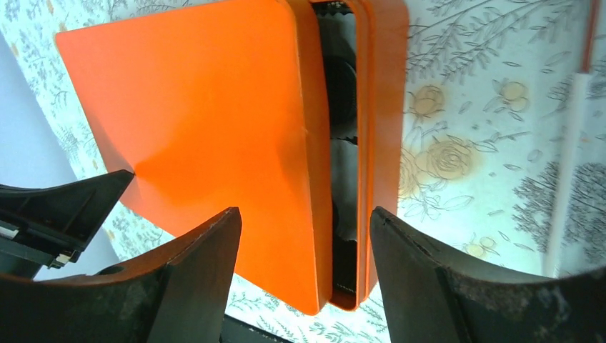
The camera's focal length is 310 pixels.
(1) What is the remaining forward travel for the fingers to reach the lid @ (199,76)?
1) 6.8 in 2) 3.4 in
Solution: 2
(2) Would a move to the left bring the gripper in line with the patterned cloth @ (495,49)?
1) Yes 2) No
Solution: 2
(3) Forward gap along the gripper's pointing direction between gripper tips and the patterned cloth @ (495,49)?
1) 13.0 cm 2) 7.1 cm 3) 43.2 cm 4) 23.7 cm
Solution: 2
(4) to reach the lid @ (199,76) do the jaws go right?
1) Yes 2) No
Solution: 2
